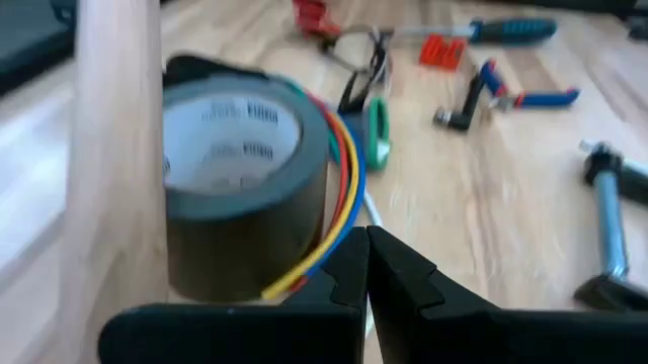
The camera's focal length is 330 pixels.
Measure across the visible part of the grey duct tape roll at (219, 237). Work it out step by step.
Physical span ≈ 12.8 cm
Edge pixels: (246, 76), (246, 299)
Span in the image = 299 − 76 = 223 px
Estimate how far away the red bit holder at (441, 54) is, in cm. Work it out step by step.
Physical span ≈ 4.7 cm
Edge pixels: (422, 47), (461, 56)
Span in the image = √((461 − 422)² + (56 − 47)²) = 40 px
Depth = focal length × physical span ÷ span in the image = 330 × 4.7 ÷ 40 = 38.8 cm
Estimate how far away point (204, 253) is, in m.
0.140
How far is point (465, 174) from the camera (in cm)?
25.9
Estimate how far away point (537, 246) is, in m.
0.213
